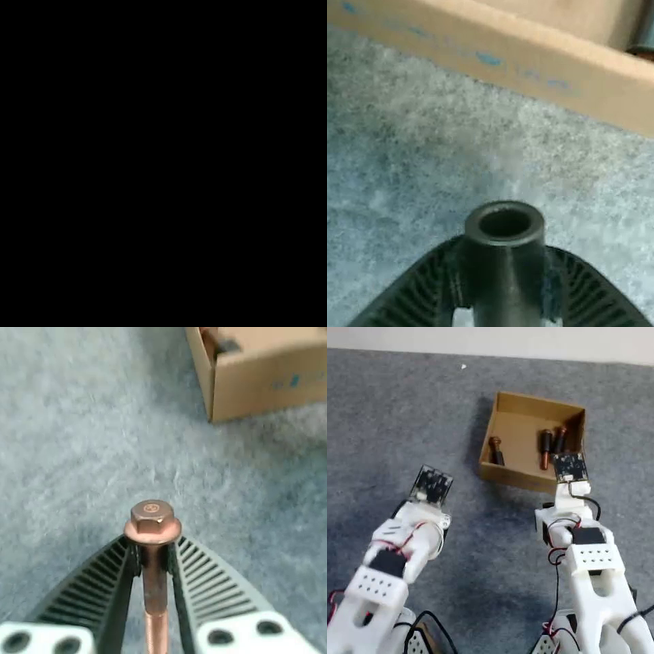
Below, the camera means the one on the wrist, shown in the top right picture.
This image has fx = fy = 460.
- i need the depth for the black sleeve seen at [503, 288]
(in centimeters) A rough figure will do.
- I'd say 11 cm.
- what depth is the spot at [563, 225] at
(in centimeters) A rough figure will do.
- Estimated at 16 cm.
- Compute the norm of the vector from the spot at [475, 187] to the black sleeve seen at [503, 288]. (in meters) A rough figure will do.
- Best guess: 0.06 m.
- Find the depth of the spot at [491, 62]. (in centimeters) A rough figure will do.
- I'd estimate 14 cm.
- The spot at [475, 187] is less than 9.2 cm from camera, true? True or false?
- False.
